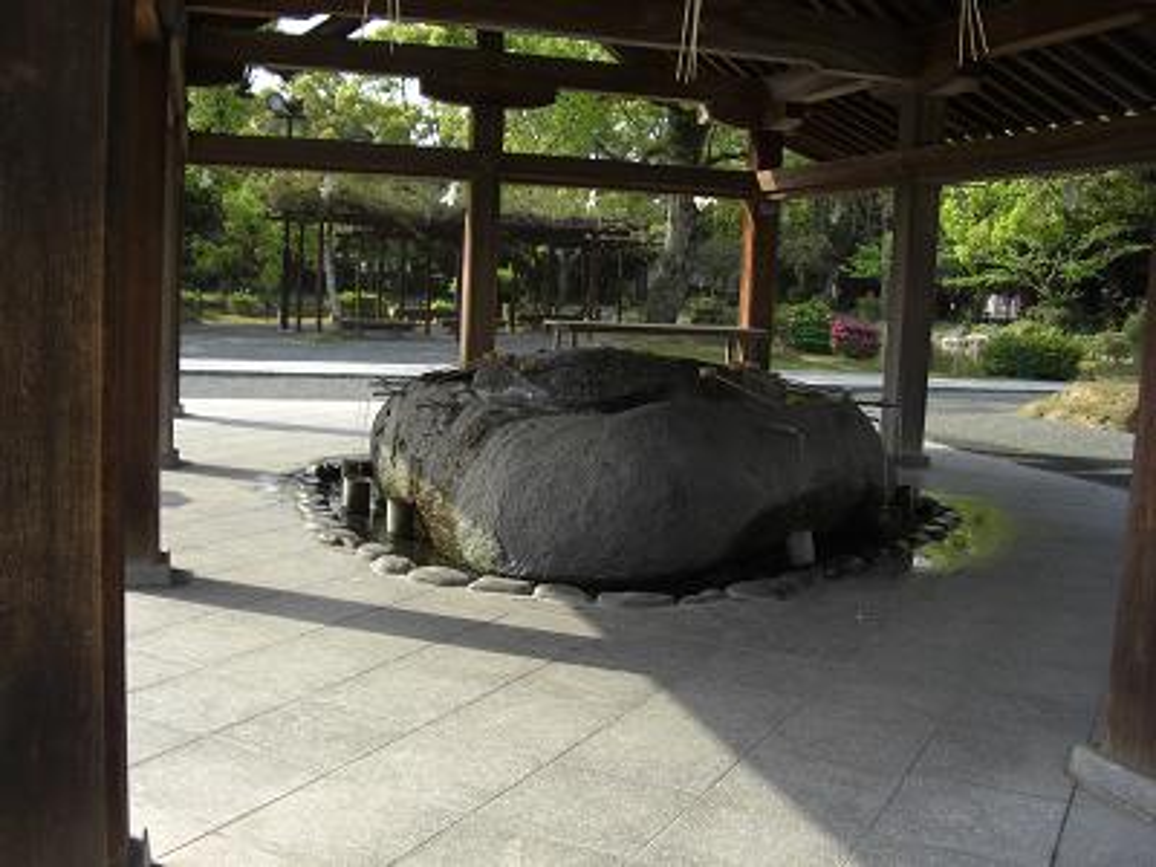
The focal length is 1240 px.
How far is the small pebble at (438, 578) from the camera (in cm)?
630.6
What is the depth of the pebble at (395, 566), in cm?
652.1
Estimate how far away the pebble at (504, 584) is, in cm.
617.8
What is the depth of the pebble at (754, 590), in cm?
634.3
